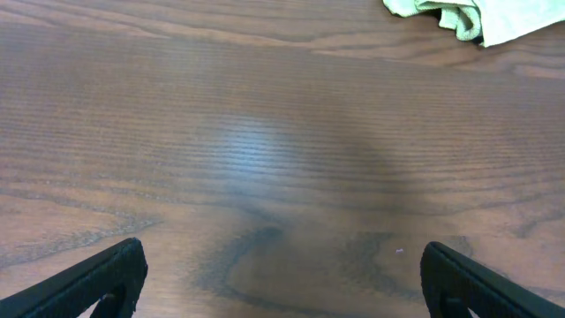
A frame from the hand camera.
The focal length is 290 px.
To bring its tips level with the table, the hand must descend 91 mm.
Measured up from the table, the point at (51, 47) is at 0 mm.
